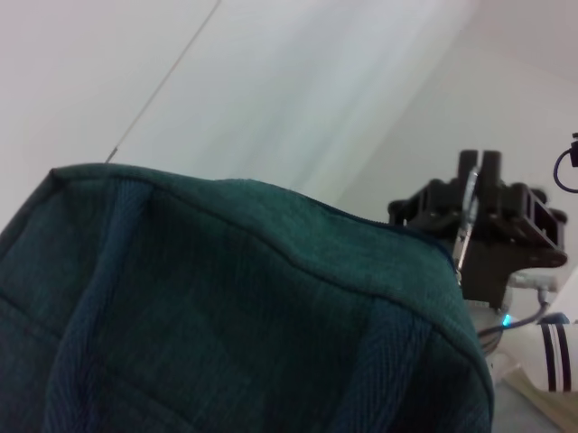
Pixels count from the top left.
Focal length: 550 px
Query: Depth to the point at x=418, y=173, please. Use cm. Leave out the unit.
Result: 161.6
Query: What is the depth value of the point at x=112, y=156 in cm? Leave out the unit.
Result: 62.0
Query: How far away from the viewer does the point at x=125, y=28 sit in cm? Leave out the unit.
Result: 52.7
